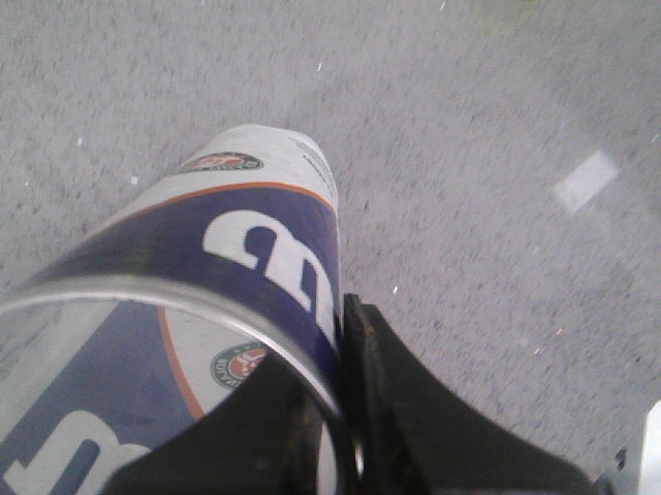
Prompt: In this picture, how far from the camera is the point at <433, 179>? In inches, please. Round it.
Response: Estimated at 15in.

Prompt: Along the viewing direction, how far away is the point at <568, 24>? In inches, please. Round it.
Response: Maybe 18in.

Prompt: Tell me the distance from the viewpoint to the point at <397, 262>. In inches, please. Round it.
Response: The camera is 14in from the point at <397, 262>.

